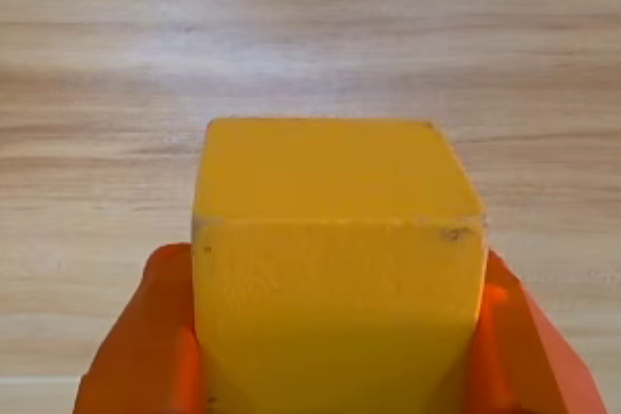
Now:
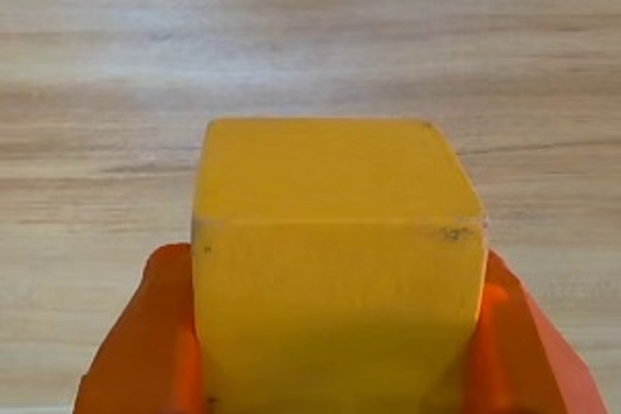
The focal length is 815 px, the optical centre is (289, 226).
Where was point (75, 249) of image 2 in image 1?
[102, 225]
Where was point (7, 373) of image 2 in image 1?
[34, 343]
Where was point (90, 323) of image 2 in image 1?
[113, 297]
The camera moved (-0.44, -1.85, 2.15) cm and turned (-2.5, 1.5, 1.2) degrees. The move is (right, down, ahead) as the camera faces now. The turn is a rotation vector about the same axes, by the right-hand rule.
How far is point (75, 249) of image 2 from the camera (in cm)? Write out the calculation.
In image 1: (102, 225)
Lens distortion: small
Without the rotation = (102, 225) rotated by (2.5, -1.5, -1.2) degrees = (79, 193)
Shift in y = 193 − 249 = -56 px
Pixels from centre = 193 − 226 = -33 px
Depth = (focal length × move down − pixels from centre × move ahead) / shift = (815 × (-1.85) − (-33) × 2.15) / (-56) = (-1507.75 − (-70.95)) / (-56) = -1436.8 / (-56) = 25.7 cm
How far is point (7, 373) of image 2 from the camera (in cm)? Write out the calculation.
In image 1: (34, 343)
Lens distortion: small
Without the rotation = (34, 343) rotated by (2.5, -1.5, -1.2) degrees = (14, 313)
Shift in y = 313 − 373 = -60 px
Pixels from centre = 313 − 226 = 87 px
Depth = (focal length × move down − pixels from centre × move ahead) / shift = (815 × (-1.85) − 87 × 2.15) / (-60) = (-1507.75 − 187.05) / (-60) = -1694.8 / (-60) = 28.2 cm
